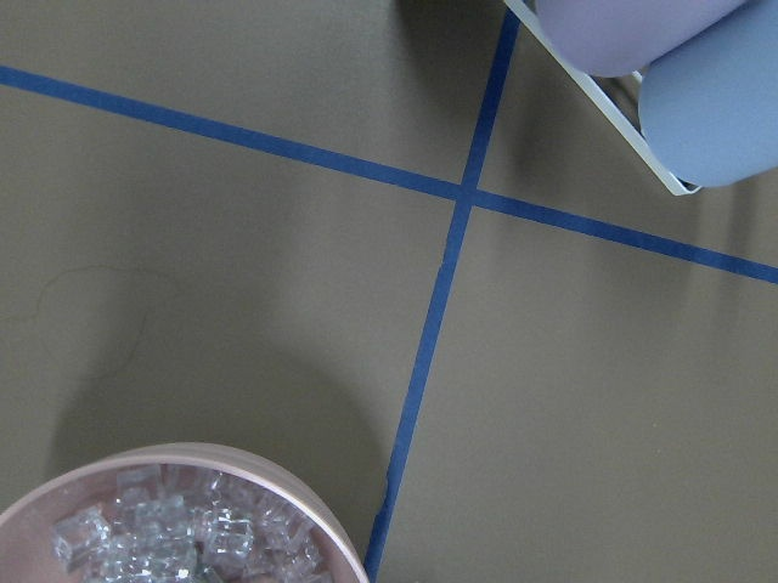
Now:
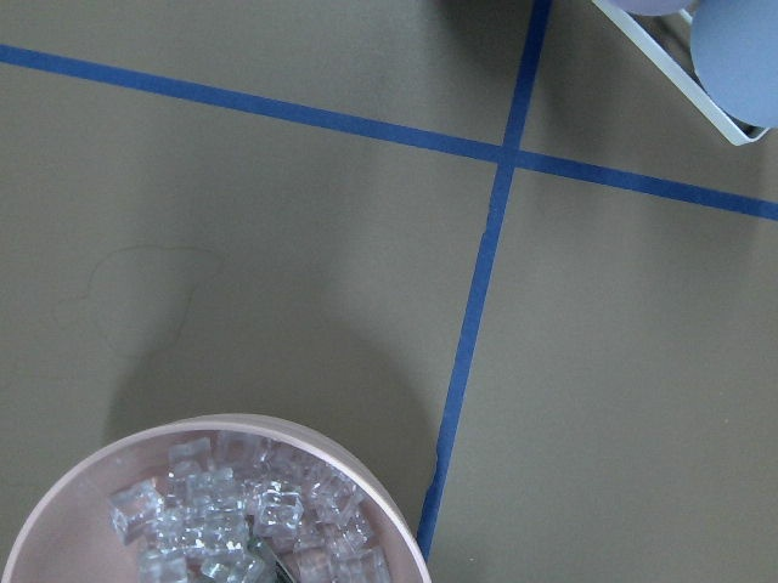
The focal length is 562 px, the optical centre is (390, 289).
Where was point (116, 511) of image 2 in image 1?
[59, 539]
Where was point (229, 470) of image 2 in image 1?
[179, 498]
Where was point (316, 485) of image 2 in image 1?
[267, 512]
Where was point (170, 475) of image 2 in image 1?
[118, 501]
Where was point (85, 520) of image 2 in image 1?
[28, 549]
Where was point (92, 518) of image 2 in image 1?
[35, 546]
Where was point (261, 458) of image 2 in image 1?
[213, 486]
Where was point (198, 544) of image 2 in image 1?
[145, 572]
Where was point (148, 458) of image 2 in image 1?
[96, 485]
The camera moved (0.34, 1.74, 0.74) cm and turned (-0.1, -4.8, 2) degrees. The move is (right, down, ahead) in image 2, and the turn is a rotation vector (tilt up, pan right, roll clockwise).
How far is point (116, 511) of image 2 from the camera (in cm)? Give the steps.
Same point in image 1: (59, 539)
Lens distortion: small
Without the rotation = (59, 539) rotated by (0.1, 4.8, -2) degrees = (128, 537)
Disparity in y = 537 − 511 = 26 px
Pixels from centre = 537 − 289 = 248 px
Depth = (focal length × move down − pixels from centre × move ahead) ÷ disparity = (562 × 1.74 − 248 × 0.74) ÷ 26 = (977.88 − 183.52) ÷ 26 = 794.36 ÷ 26 = 30.6 cm
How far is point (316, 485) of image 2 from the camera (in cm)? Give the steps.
Same point in image 1: (267, 512)
Lens distortion: small
Without the rotation = (267, 512) rotated by (0.1, 4.8, -2) degrees = (323, 511)
Disparity in y = 511 − 485 = 26 px
Pixels from centre = 511 − 289 = 222 px
Depth = (focal length × move down − pixels from centre × move ahead) ÷ disparity = (562 × 1.74 − 222 × 0.74) ÷ 26 = (977.88 − 164.28) ÷ 26 = 813.6 ÷ 26 = 31.3 cm
